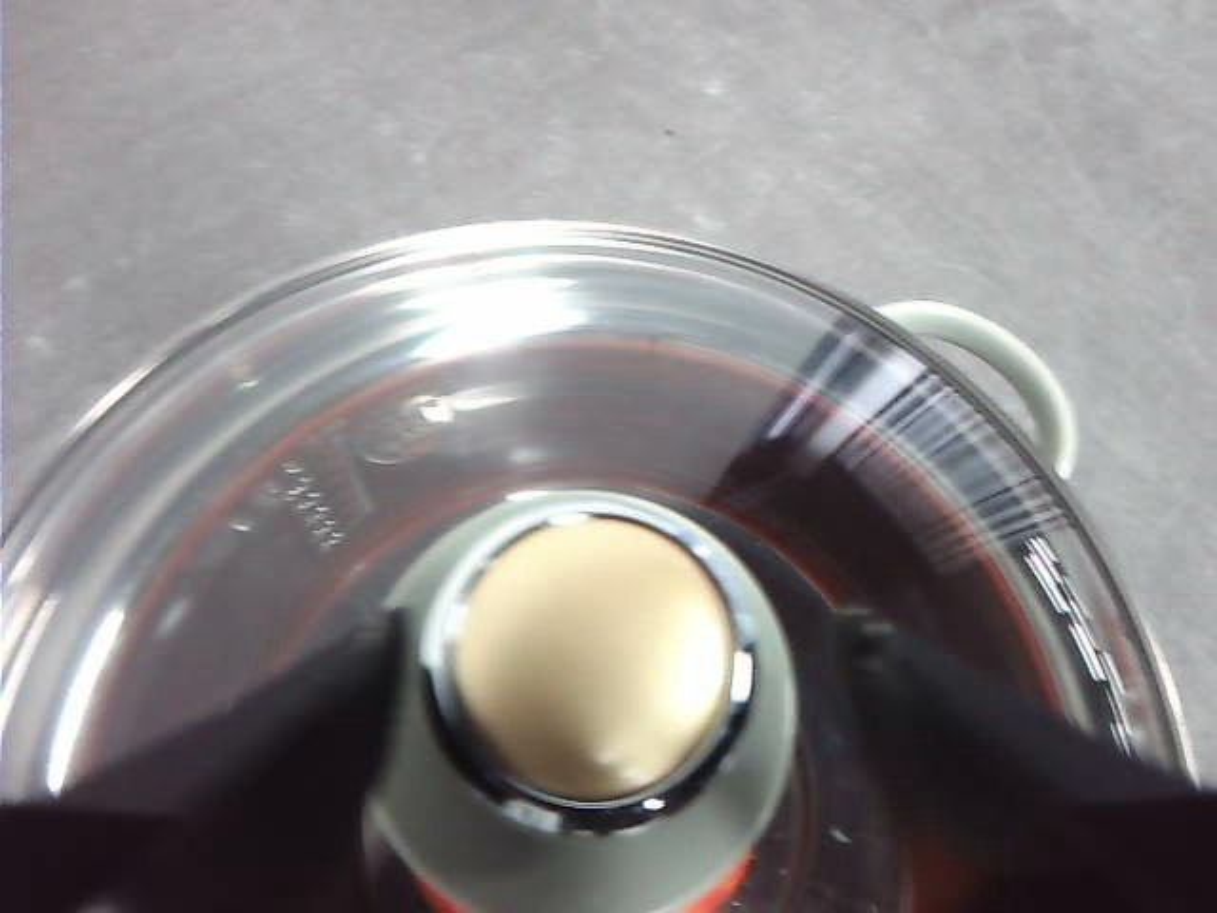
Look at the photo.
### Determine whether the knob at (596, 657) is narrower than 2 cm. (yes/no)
no

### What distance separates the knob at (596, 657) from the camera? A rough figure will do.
12 cm

